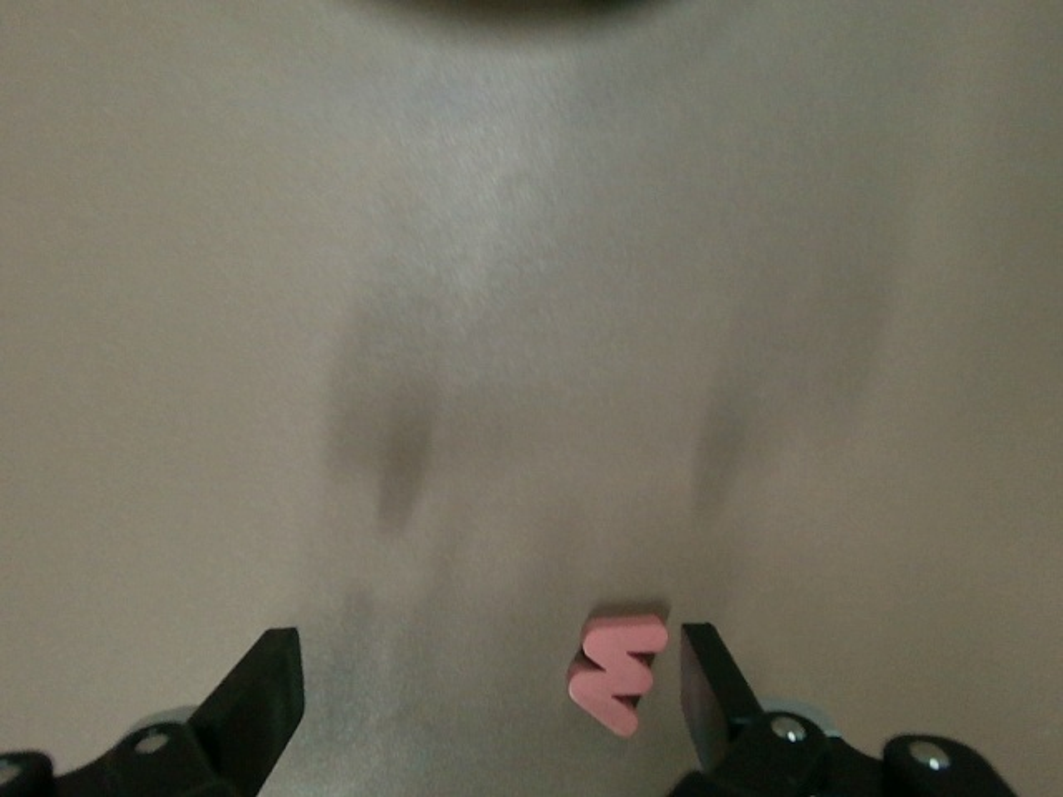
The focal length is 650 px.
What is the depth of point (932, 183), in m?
0.19
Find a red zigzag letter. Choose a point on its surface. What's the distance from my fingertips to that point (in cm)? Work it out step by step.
Where the fingertips would meet: pixel (493, 635), depth ~ 16.4 cm
Red zigzag letter: pixel (607, 689), depth ~ 19.1 cm
Ahead = object depth - fingertip depth = 19.1 - 16.4 = 2.7 cm
Right of the fingertips ~ 3.2 cm
Down from the fingertips ~ 2.6 cm
Straight-line distance = sqrt(ahead**2 + right**2 + down**2) = sqrt(2.7**2 + 3.2**2 + 2.6**2) = 4.9 cm
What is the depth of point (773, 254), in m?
0.19
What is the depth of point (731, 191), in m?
0.19
